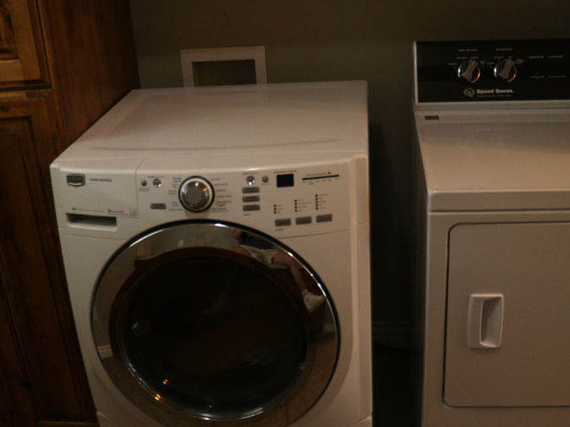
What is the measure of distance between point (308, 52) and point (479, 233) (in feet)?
2.78

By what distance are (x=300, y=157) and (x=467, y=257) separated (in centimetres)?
37

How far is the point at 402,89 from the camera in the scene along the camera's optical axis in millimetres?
1886

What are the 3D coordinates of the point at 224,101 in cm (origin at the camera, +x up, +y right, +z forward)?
(28, -15, 169)

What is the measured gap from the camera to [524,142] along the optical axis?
1.42 metres

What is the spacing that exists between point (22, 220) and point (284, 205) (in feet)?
2.13

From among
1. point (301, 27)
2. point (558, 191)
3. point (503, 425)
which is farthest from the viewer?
point (301, 27)

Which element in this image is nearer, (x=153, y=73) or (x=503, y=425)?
(x=503, y=425)

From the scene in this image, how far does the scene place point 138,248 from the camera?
1264 mm

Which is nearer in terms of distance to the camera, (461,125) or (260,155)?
(260,155)

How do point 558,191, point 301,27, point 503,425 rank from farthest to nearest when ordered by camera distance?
1. point 301,27
2. point 503,425
3. point 558,191

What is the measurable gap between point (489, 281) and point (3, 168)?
104 centimetres

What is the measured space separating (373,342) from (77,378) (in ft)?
3.17

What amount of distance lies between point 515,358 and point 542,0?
3.24 feet

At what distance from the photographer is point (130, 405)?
1.44 meters

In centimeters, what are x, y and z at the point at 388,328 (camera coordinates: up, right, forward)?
(-38, 34, 216)

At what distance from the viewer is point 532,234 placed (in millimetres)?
1234

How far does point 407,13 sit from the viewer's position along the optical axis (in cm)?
181

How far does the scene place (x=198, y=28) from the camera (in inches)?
74.1

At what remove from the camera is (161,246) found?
4.11 feet

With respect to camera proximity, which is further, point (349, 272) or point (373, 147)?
point (373, 147)

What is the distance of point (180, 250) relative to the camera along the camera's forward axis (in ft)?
4.10

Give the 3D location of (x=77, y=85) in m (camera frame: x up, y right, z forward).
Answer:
(0.28, -0.46, 1.48)
